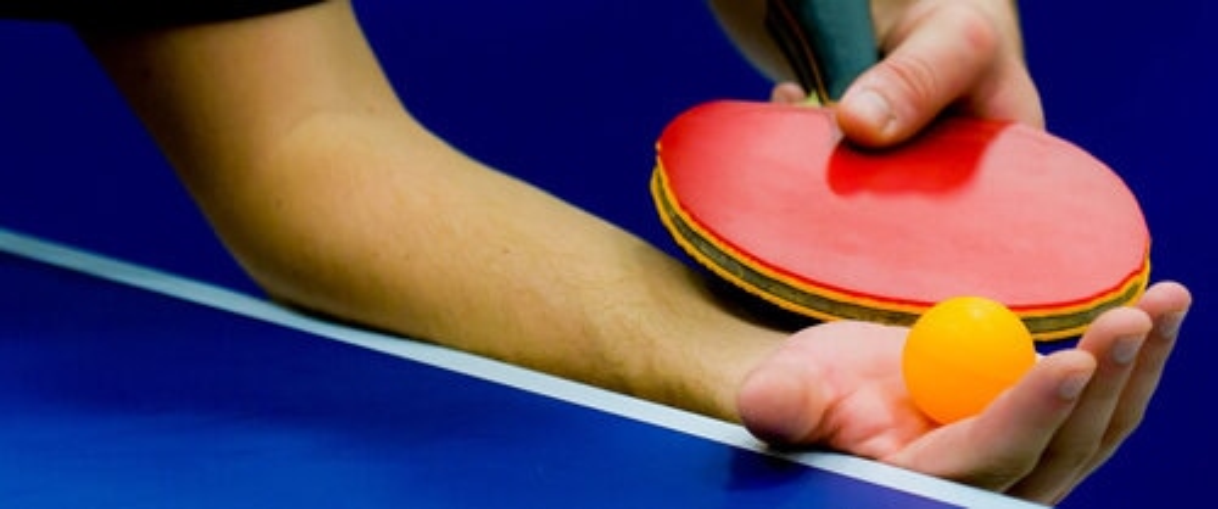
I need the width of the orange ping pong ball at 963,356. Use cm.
It's about 4.0 centimetres across.
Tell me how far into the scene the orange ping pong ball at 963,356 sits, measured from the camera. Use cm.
The depth is 80.8 centimetres.
